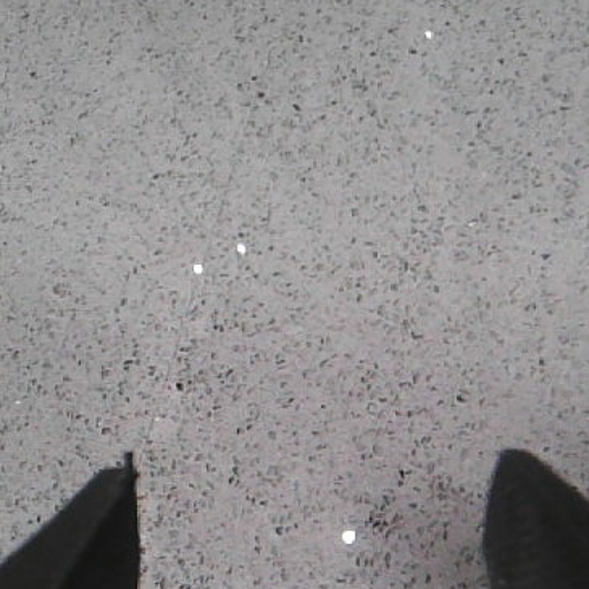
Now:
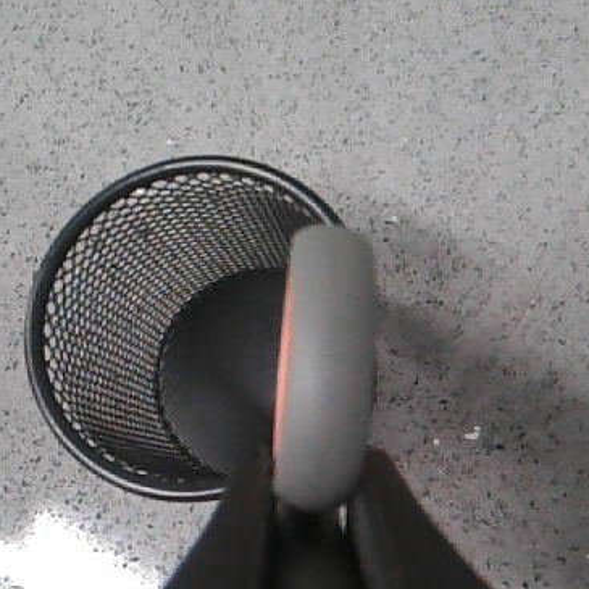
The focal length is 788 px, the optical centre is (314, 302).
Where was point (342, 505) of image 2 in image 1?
on the gripper
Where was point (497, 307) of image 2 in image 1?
out of view
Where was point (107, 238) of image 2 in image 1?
out of view
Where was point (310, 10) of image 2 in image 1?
out of view
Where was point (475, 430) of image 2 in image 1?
out of view
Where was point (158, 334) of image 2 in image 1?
out of view
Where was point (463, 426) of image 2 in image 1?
out of view
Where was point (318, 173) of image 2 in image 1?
out of view
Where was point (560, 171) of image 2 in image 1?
out of view
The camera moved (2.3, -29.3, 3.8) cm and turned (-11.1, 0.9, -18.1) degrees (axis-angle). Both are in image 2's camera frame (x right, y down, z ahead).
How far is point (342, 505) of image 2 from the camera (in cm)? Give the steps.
In image 1: it moves with the camera, so can't triangulate
Estimated depth ~ 9.9 cm
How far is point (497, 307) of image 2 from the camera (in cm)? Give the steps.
In image 1: out of view, so can't triangulate
Estimated depth ~ 28.9 cm
